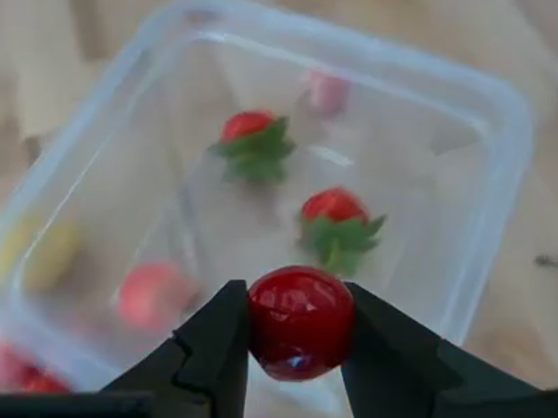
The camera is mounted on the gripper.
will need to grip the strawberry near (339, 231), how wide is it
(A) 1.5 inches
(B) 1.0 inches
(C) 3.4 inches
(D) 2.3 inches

A

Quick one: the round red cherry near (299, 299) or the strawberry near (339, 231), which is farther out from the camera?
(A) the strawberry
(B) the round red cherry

A

